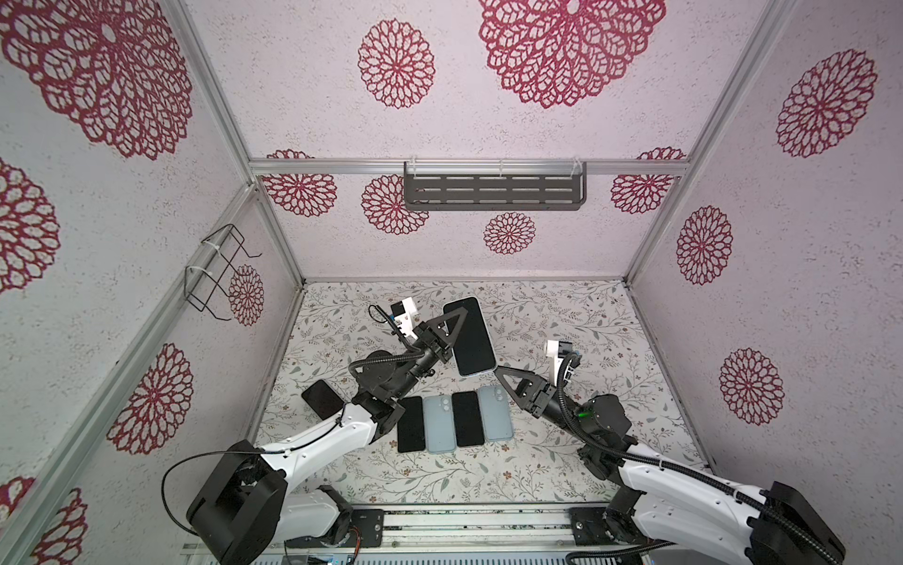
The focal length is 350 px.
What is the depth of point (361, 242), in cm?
115.4
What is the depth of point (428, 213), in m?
1.08
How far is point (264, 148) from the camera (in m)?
0.91
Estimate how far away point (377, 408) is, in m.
0.61
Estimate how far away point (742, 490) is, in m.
0.47
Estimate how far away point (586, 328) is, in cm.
111.0
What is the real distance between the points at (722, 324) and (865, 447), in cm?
35.2
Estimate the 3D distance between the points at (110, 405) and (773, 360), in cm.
122.9
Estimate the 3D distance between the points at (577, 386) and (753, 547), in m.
0.56
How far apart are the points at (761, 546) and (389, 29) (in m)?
1.05
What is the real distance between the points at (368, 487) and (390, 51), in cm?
97.4
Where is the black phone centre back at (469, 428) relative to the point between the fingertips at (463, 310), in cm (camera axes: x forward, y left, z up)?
20.9, -2.4, -29.7
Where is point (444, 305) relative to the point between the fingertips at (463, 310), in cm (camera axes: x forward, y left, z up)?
0.0, 3.6, 0.9
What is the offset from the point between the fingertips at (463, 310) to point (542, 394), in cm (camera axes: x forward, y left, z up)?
-7.7, -13.5, -14.6
